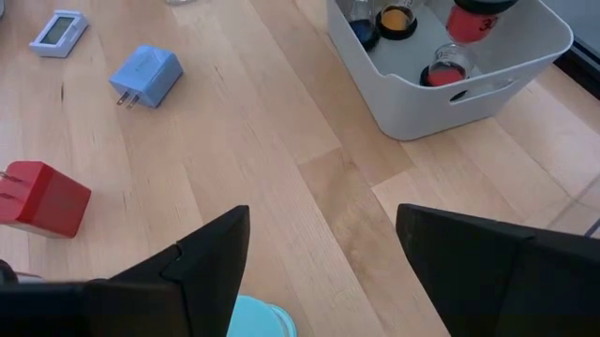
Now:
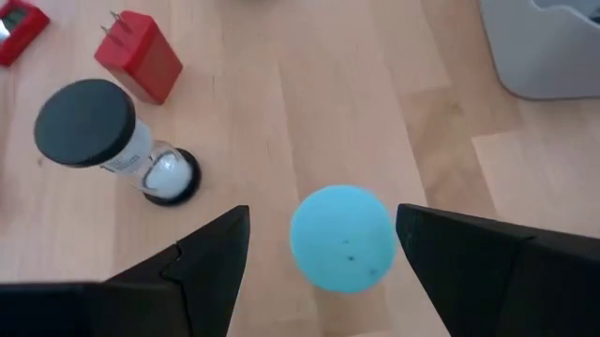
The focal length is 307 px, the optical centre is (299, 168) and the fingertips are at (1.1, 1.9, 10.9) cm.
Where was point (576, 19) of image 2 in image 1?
[405, 84]
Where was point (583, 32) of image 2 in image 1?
[415, 93]
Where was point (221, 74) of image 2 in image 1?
[131, 189]
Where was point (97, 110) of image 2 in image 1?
out of view
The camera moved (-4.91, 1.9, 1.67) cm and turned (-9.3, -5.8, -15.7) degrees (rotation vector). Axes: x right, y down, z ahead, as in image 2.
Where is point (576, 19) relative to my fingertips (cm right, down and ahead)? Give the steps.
Match in image 1: (405, 84)
Lens distortion: small
Corrected for the turn = (405, 84) rotated by (9.3, 5.8, 15.7) degrees = (476, 63)
Shift in x = 476 - 576 = -100 px
Pixels from centre = 476 - 299 = 177 px
Depth = (focal length · move right - pixels from centre · move ahead) / shift = (307 · (-4.91) - 177 · 1.67) / (-100) = (-1507.37 - 295.59) / (-100) = -1802.96 / (-100) = 18.0 cm
Right of the camera ≈ 16.4 cm
Down from the camera ≈ -8.9 cm
Offset = (right, down, depth) - fingertips = (16.4, -8.9, 18.0) - (1.1, 1.9, 10.9) = (15.3, -10.8, 7.1) cm
Between the fingers? no
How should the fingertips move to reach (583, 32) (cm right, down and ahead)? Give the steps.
Match in image 1: (415, 93)
Lens distortion: small
Corrected for the turn = (415, 93) rotated by (9.3, 5.8, 15.7) degrees = (483, 76)
Shift in x = 483 - 583 = -100 px
Pixels from centre = 483 - 299 = 184 px
Depth = (focal length · move right - pixels from centre · move ahead) / shift = (307 · (-4.91) - 184 · 1.67) / (-100) = (-1507.37 - 307.28) / (-100) = -1814.65 / (-100) = 18.1 cm
Right of the camera ≈ 16.9 cm
Down from the camera ≈ -8.2 cm
Offset = (right, down, depth) - fingertips = (16.9, -8.2, 18.1) - (1.1, 1.9, 10.9) = (15.8, -10.1, 7.2) cm
Between the fingers? no
